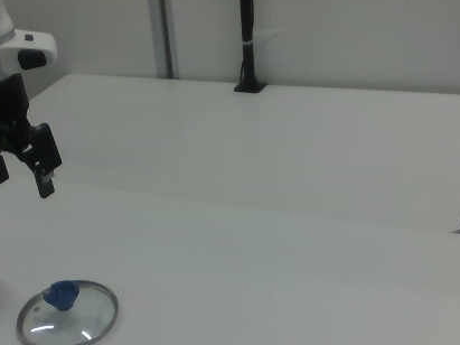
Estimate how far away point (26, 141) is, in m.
0.88
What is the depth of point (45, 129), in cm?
84.7
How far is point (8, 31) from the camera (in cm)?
80.0
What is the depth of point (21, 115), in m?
0.85
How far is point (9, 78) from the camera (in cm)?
84.0
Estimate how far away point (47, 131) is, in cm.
85.1
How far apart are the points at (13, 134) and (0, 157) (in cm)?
9.2
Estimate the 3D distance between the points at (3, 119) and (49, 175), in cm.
9.6
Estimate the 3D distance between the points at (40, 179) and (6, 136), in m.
0.07
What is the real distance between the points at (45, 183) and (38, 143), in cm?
6.4
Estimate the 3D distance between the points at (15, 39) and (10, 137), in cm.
12.5
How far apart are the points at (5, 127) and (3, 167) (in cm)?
10.1
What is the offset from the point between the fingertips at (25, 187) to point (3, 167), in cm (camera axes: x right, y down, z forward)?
-3.3, -2.9, 1.9
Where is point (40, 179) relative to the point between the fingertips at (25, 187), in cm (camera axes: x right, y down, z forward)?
2.9, -0.7, -4.8
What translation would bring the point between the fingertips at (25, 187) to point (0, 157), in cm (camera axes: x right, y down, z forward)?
-3.6, -4.3, 1.0
